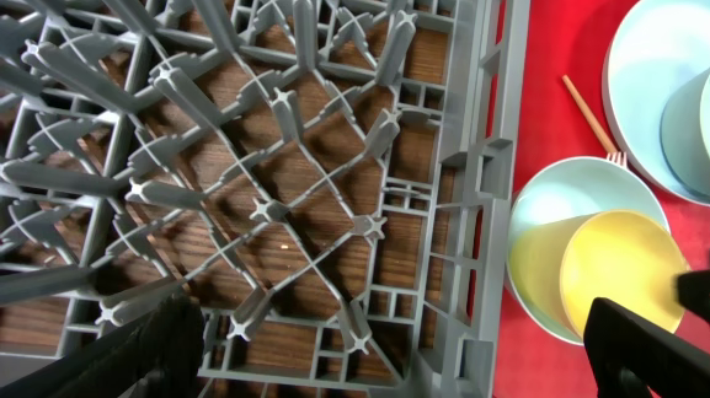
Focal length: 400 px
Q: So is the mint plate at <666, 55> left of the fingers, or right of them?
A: Right
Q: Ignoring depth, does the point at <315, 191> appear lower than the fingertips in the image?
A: No
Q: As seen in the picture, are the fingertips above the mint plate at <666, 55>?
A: No
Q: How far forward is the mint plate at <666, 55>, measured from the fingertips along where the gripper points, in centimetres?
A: 27.5 cm
